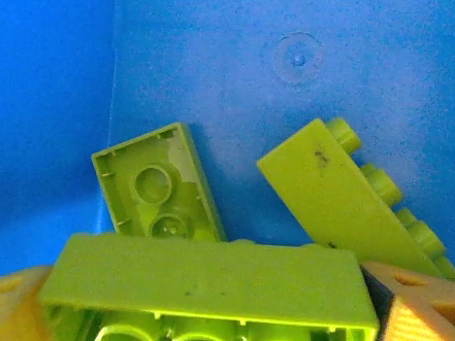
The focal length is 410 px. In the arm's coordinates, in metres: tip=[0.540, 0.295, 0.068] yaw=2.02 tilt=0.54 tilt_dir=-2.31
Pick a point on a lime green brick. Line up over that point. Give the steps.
Lime green brick: at (214, 282)
Where the gripper would land: (204, 286)
Gap right in the image ~ 0.007 m
Gap up in the image ~ 0.007 m
Image right, in the arm's axes = (cos(yaw), sin(yaw)) = (cos(2.02), sin(2.02)) = (-0.434, 0.901)
Image up, in the arm's axes = (-sin(yaw), cos(yaw)) = (-0.901, -0.434)
Move = gap right * image right + gap up * image up = 0.007 * (-0.434, 0.901) + 0.007 * (-0.901, -0.434) = (-0.009, 0.003) m
Goal = tip + move = (0.540, 0.295) + (-0.009, 0.003) = (0.531, 0.298) m
Distance to move = sqrt((-0.009)**2 + 0.003**2) = 0.009 m
Already lined up (within 0.02 m)? 0.009 < 0.02, so yes
